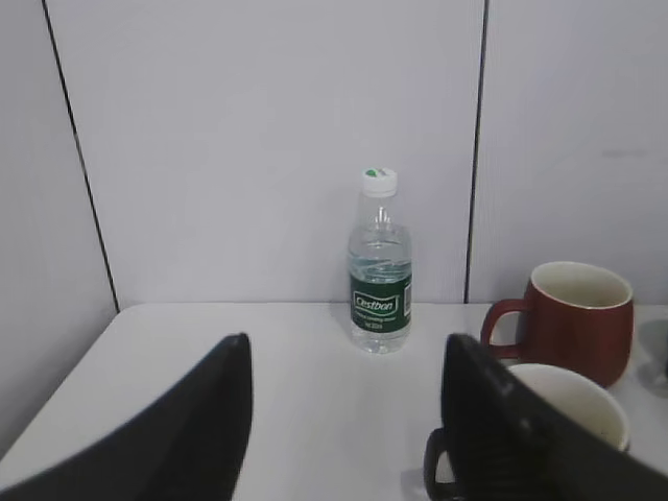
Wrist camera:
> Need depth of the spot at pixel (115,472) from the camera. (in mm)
I'd estimate 66 mm.
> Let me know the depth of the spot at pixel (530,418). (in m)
Looks like 0.082 m.
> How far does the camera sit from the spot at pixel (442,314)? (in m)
Its depth is about 0.553 m.
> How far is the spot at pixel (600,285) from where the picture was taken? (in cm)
Approximately 45.7 cm.
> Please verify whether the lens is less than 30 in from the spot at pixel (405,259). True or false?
true
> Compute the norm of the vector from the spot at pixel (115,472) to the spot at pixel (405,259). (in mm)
About 412 mm apart.
